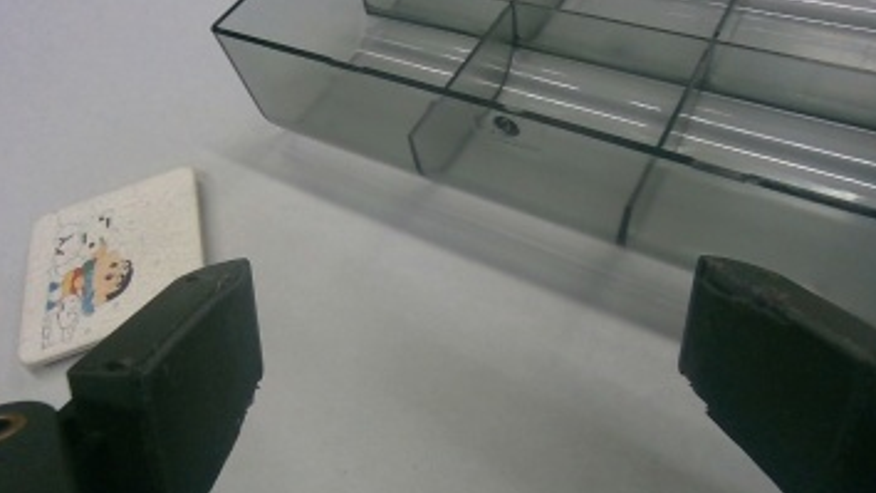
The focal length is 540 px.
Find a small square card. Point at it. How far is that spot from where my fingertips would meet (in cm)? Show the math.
Where the fingertips would meet: at (474, 323), depth ≈ 11.2 cm
Small square card: at (115, 246), depth ≈ 16.6 cm
Ahead = object depth - fingertip depth = 16.6 - 11.2 = 5.4 cm
Right of the fingertips ≈ -10.7 cm
Down from the fingertips ≈ -2.1 cm
Total distance = √(ahead² + right² + down²) = √(5.4² + (-10.7)² + (-2.1)²) = 12.2 cm
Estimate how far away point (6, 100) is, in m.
0.224
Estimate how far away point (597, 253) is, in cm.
14.5
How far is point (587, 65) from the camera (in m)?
0.169
